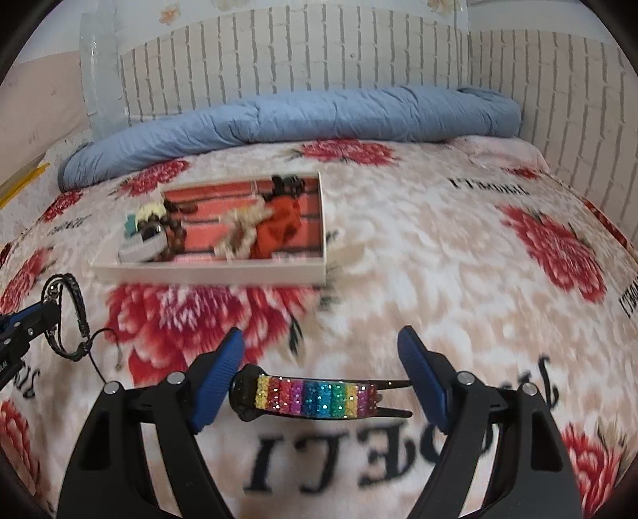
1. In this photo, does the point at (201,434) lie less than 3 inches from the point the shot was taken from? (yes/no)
no
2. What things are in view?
Hair clip, box of hair accessories, floral bedding, blue bolster, striped padded panel, black cable, gripper
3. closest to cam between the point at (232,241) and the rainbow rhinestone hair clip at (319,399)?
rainbow rhinestone hair clip at (319,399)
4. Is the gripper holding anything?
No, its jaws are open with a hair clip lying between or just beyond the fingertips.
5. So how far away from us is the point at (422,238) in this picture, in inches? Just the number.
11.9
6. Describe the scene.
A two-fingered gripper reaches over a bed covered in a cream fabric with red flowers and printed lettering. Near the fingers is a sparkly multicolored hair clip, and beyond it sits a shallow white-rimmed box holding hair accessories. A rolled blue fabric bolster lies at the back against a striped padded panel.
